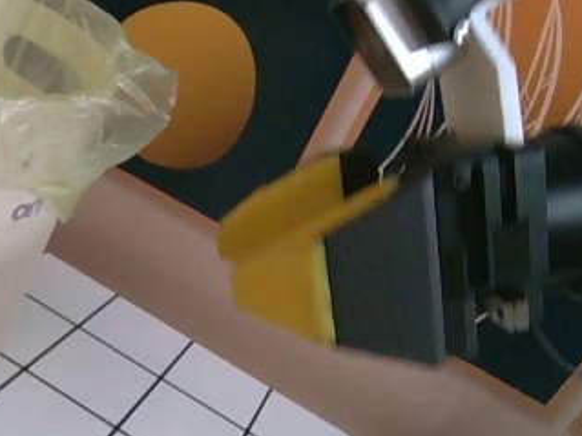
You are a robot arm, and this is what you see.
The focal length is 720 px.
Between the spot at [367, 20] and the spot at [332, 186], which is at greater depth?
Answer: the spot at [332, 186]
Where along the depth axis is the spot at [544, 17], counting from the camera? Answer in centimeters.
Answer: 70.2 cm
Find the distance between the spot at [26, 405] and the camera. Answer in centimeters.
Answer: 57.5 cm
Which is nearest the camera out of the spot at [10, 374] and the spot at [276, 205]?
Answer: the spot at [276, 205]
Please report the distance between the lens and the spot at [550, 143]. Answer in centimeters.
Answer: 27.4 cm
